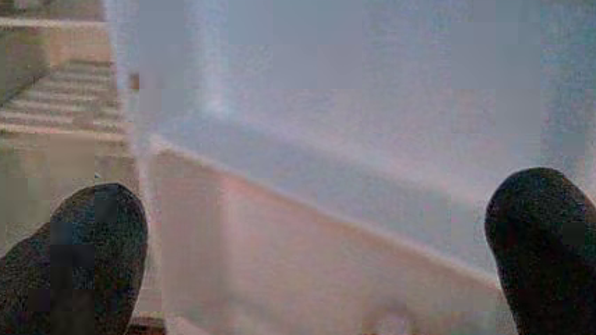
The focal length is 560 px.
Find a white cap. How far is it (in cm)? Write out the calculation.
Pixel: (394, 325)
Opposite edges: (375, 332), (412, 332)
Size in the image = 412 − 375 = 37 px
True size ≈ 3.2 cm
Depth = focal length × true size / size in the image = 560 × 3.2 / 37 = 48.4 cm
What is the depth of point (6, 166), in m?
0.889
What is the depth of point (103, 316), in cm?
8.3
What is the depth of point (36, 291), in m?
0.068
